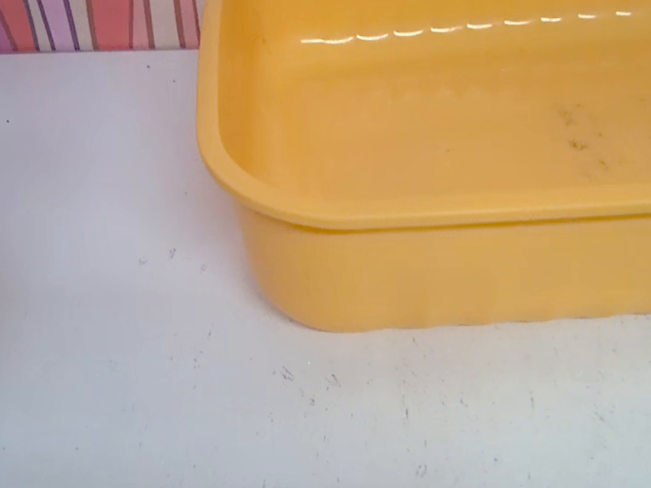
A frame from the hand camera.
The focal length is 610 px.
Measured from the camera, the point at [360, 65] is 37.2 cm away.
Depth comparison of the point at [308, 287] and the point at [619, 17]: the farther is the point at [619, 17].
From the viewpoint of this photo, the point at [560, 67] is 36.5 cm away.
